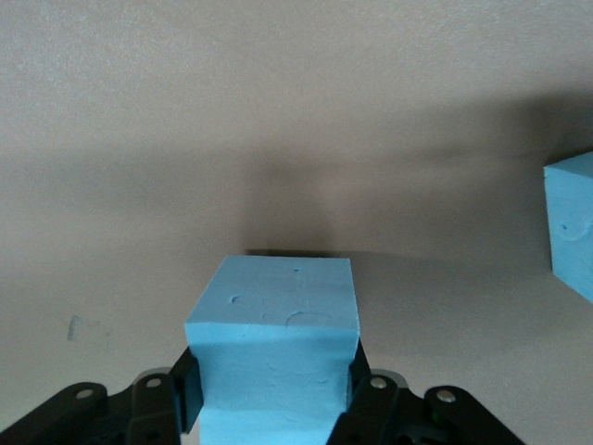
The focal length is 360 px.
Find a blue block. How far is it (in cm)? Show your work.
Location: (272, 329)
Edges: (192, 350), (355, 350)
Size in the image = 355 - 192 = 163 px
True size ≈ 6.0 cm
Depth = focal length × true size / size in the image = 360 × 6.0 / 163 = 13.3 cm
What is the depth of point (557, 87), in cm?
15.3
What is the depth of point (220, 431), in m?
0.140
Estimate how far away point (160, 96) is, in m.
0.162
